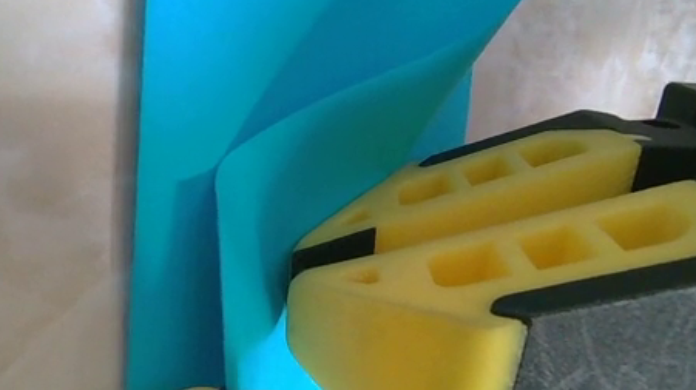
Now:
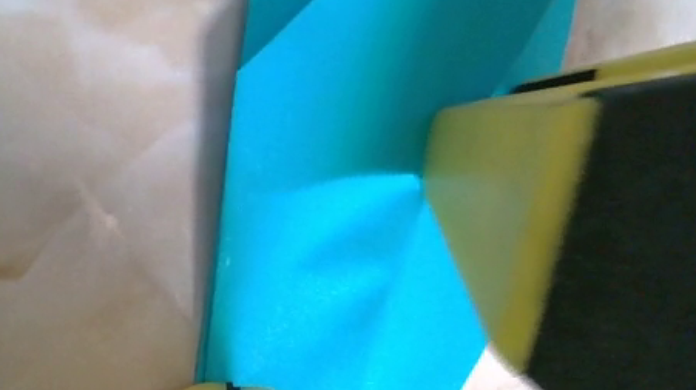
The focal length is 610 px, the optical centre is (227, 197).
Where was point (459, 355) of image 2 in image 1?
out of view
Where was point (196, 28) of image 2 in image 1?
[118, 196]
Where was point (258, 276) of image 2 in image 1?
out of view
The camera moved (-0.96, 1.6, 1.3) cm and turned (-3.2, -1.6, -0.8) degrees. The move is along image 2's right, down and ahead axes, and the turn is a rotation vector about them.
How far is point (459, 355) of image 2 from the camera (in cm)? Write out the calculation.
Same point in image 1: out of view, so can't triangulate
Depth ~ 13.6 cm
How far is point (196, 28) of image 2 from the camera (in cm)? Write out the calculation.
Same point in image 1: (118, 196)
Lens distortion: small
With the camera's turn undone = (118, 196) rotated by (3.2, 1.6, 0.8) degrees = (136, 161)
Disparity in y = 161 - 28 = 133 px
Pixels from centre = 161 - 197 = -36 px
Depth = (focal length * move down - pixels from centre * move ahead) / disparity = (610 * 1.6 - (-36) * 1.3) / 133 = (976 - (-46.8)) / 133 = 1022.8 / 133 = 7.7 cm
